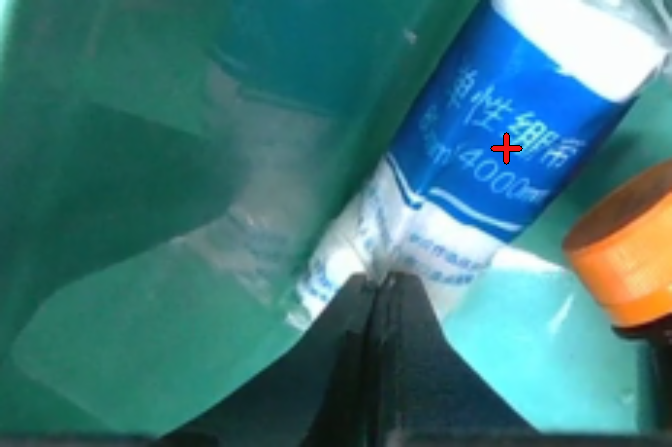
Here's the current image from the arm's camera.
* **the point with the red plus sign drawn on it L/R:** Right.
